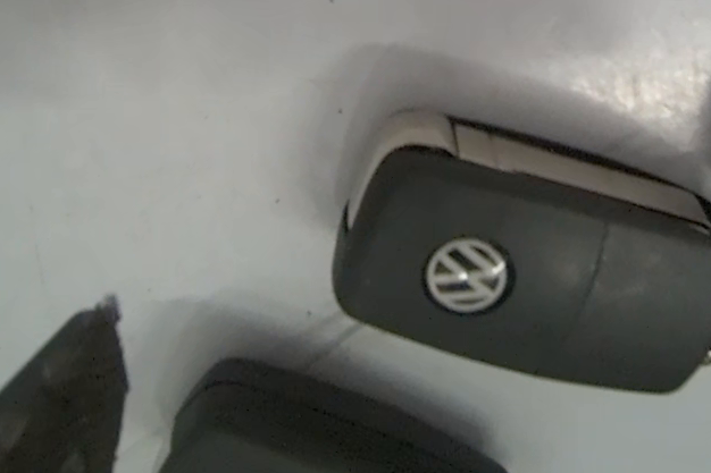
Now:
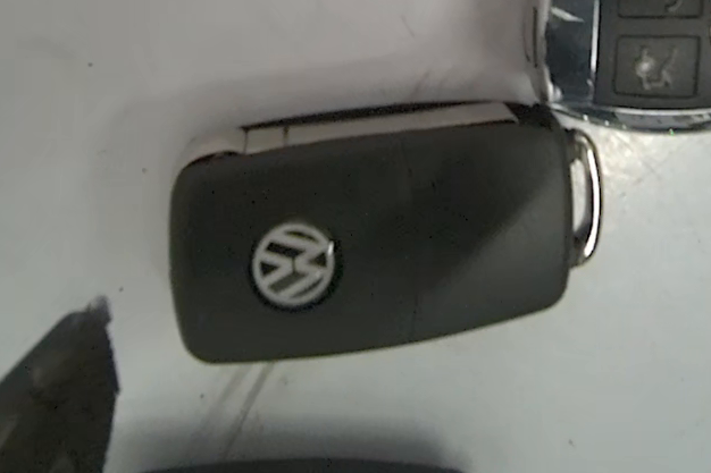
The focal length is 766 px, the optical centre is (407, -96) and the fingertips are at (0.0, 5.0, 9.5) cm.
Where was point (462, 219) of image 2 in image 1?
[627, 294]
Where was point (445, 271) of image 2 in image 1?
[592, 331]
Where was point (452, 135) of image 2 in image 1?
[647, 218]
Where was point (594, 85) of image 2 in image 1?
out of view
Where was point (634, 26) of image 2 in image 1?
out of view
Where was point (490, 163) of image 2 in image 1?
[671, 257]
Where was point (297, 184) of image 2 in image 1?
[499, 210]
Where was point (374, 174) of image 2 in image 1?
[570, 229]
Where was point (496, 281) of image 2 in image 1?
[631, 356]
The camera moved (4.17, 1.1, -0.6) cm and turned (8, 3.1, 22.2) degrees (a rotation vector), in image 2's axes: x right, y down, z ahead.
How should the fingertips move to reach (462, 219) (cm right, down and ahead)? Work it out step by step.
Match in image 1: (627, 294)
Lens distortion: small
With the camera's turn undone = (627, 294) rotated by (-8, -3.1, -22.2) degrees = (757, 313)
Shift in x = 757 − 462 = 295 px
Pixels from centre = 757 − 407 = 350 px
Depth = (focal length × move right − pixels from centre × move ahead) ÷ shift = (766 × 4.17 − 350 × (-0.6)) ÷ 295 = (3194.22 − (-210)) ÷ 295 = 3404.22 ÷ 295 = 11.5 cm
Right of the camera ≈ 0.8 cm
Down from the camera ≈ 4.4 cm
Offset = (right, down, depth) − fingertips = (0.8, 4.4, 11.5) − (0.0, 5.0, 9.5) = (0.8, -0.6, 2.0) cm
Between the fingers? no
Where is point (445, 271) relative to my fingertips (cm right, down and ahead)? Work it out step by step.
Match in image 1: (592, 331)
Lens distortion: small
With the camera's turn undone = (592, 331) rotated by (-8, -3.1, -22.2) degrees = (741, 367)
Shift in x = 741 − 445 = 296 px
Pixels from centre = 741 − 407 = 334 px
Depth = (focal length × move right − pixels from centre × move ahead) ÷ shift = (766 × 4.17 − 334 × (-0.6)) ÷ 296 = (3194.22 − (-200.4)) ÷ 296 = 3394.62 ÷ 296 = 11.5 cm
Right of the camera ≈ 0.6 cm
Down from the camera ≈ 5.2 cm
Offset = (right, down, depth) − fingertips = (0.6, 5.2, 11.5) − (0.0, 5.0, 9.5) = (0.6, 0.2, 2.0) cm
Between the fingers? no
